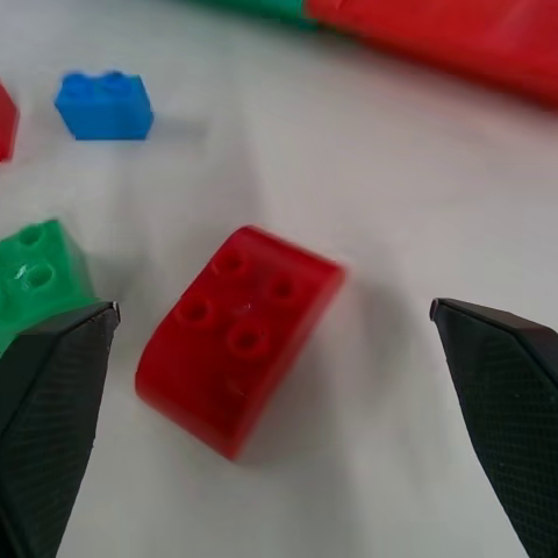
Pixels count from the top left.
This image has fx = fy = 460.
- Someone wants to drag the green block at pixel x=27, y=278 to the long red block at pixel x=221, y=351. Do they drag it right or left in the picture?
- right
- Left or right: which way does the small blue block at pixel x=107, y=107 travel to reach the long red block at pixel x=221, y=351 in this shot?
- right
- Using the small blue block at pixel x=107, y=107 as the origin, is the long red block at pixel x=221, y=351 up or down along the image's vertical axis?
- down
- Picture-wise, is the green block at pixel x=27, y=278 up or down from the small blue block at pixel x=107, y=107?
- down
